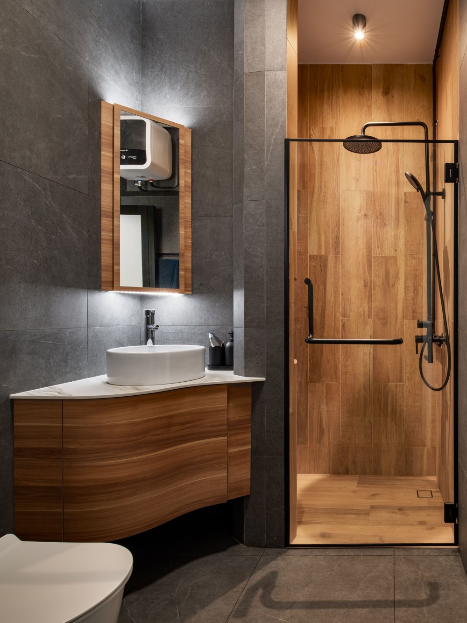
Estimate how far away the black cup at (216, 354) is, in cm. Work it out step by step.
Opposite edges: (216, 345), (216, 366)
Actual size ≈ 11.3 cm
Apparent size = 366 - 345 = 21 px
Focal length ≈ 450 px
Depth = focal length · actual size / apparent size = 450 · 11.3 / 21 = 242.1 cm
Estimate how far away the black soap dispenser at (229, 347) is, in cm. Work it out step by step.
Opposite edges: (229, 331), (228, 366)
Actual size ≈ 19.0 cm
Apparent size = √((229 - 228)² + (366 - 331)²) = 35 px
Depth = focal length · actual size / apparent size = 450 · 19.0 / 35 = 244.3 cm
